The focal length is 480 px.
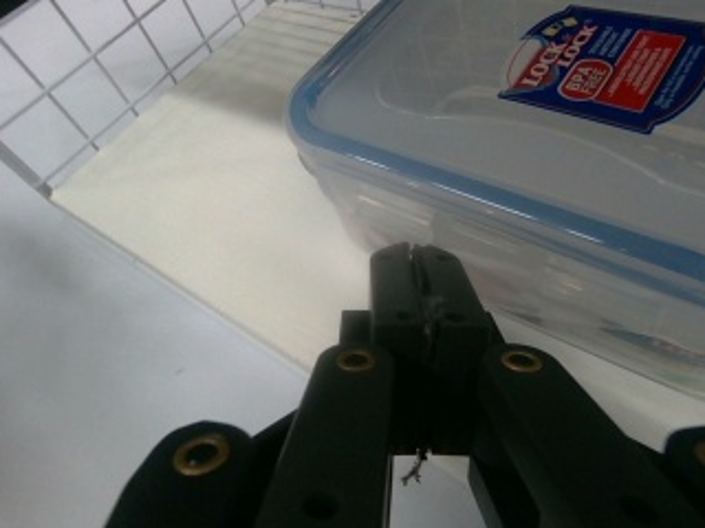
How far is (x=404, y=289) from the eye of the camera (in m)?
0.085

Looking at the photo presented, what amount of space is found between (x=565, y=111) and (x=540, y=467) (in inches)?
2.77

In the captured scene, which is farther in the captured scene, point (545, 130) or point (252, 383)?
point (252, 383)

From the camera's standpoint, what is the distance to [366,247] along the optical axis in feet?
0.488

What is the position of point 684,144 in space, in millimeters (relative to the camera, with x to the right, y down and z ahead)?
(58, -21, 82)

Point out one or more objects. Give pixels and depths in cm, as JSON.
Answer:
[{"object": "container", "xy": [578, 166], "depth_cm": 8.6}]

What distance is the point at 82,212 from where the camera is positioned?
19.5 centimetres

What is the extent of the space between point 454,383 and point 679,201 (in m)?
0.047

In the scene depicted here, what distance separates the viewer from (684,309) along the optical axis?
7.7 centimetres

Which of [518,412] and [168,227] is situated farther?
[168,227]

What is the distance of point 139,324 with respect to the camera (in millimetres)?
173

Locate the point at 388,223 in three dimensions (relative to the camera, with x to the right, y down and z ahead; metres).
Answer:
(0.008, -0.009, 0.104)

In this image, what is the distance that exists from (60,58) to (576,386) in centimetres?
36.3

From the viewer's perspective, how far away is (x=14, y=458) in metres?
0.153

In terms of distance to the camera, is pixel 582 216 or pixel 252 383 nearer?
pixel 582 216

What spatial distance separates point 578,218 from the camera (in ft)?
0.264

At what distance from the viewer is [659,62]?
95mm

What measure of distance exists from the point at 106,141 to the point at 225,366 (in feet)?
0.498
